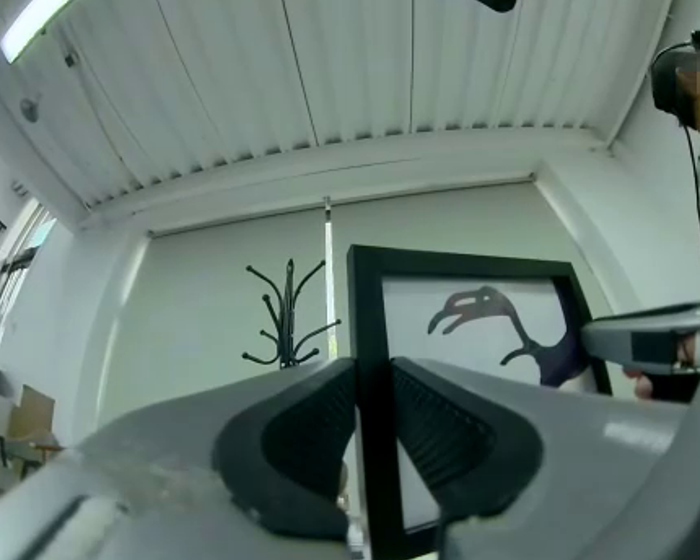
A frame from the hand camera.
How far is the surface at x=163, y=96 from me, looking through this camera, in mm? Looks like 1160 mm.
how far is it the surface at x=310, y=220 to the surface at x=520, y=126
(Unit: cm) Looks like 187.3 cm.
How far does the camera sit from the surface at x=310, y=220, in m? Maybe 1.719 m.
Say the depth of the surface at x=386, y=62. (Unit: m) 1.120 m, roughly.
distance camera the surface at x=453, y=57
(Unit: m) Close to 1.068 m.
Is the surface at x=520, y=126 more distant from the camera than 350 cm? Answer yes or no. No
